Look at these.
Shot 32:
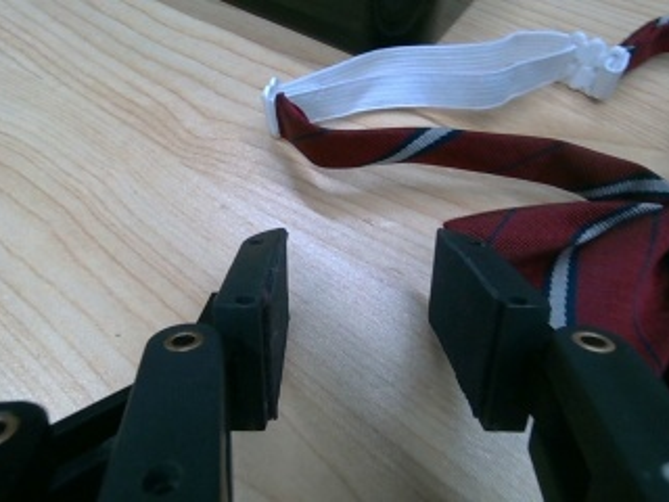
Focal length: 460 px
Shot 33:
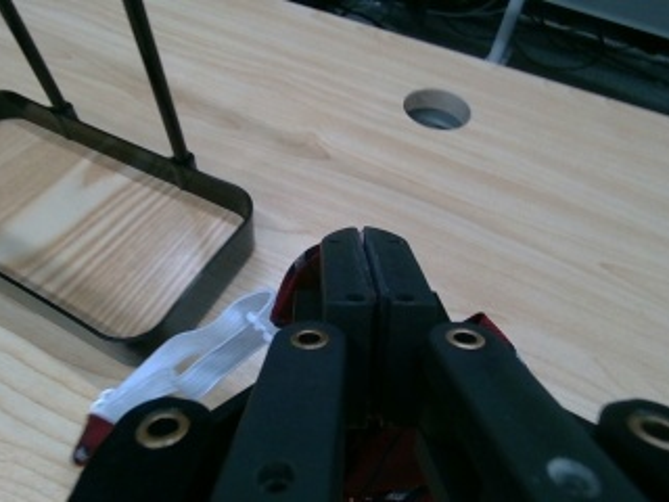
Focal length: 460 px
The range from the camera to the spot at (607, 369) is 22 cm.
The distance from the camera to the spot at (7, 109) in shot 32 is 15 cm.
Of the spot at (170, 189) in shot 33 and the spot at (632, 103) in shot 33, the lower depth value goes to the spot at (170, 189) in shot 33.
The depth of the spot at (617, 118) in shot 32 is 14 cm.
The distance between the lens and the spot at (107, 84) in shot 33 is 33 cm.
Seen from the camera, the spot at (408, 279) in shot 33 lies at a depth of 9 cm.
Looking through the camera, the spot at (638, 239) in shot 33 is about 27 cm away.
